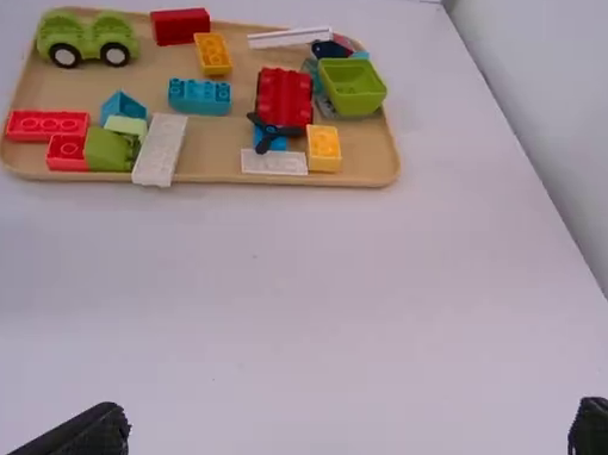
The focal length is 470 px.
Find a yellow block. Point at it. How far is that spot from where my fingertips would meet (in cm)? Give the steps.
Where the fingertips would meet: at (352, 427), depth ≈ 9.5 cm
Yellow block: at (326, 160), depth ≈ 46.8 cm
Ahead = object depth − fingertip depth = 46.8 − 9.5 = 37.3 cm
Right of the fingertips ≈ -2.4 cm
Down from the fingertips ≈ -13.0 cm
Straight-line distance = √(ahead² + right² + down²) = √(37.3² + (-2.4)² + (-13.0)²) = 39.6 cm
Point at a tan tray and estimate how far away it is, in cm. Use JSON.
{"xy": [213, 139], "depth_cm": 47.8}
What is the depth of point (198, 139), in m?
0.47
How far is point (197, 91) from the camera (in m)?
0.49
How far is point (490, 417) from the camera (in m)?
0.37
